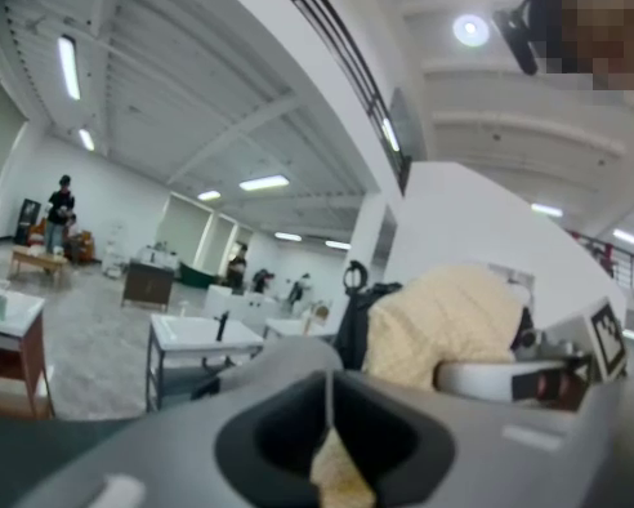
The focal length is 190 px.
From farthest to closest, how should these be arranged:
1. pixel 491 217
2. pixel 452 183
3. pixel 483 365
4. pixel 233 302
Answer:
pixel 233 302, pixel 452 183, pixel 491 217, pixel 483 365

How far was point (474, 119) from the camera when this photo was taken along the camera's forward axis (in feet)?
11.377

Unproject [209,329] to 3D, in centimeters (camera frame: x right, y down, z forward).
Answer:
(-75.4, 50.8, 119.1)

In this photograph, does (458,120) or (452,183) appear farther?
(458,120)

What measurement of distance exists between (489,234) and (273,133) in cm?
326.1

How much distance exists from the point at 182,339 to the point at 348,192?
311.6cm

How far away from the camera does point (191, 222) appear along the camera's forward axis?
5.369 m

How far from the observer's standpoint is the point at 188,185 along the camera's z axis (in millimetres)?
4694

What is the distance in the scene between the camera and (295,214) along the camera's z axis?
5.202 metres

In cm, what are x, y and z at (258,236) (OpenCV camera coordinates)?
(-195.7, -60.1, 638.9)

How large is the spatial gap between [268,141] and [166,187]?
418.8cm

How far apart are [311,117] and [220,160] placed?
2.222 metres

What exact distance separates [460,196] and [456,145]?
3.352 m

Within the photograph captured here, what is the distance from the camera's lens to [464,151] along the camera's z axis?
4555 mm

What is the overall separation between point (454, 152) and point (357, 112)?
5162 mm

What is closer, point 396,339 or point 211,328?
point 396,339

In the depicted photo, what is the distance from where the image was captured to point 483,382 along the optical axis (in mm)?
82

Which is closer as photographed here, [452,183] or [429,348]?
[429,348]

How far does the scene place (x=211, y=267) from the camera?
19.444ft

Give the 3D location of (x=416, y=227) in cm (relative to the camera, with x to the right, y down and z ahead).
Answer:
(158.5, -44.9, 288.9)

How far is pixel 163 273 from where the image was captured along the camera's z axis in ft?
9.196

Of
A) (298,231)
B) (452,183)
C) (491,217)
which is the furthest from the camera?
(298,231)

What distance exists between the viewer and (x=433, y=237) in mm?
2696
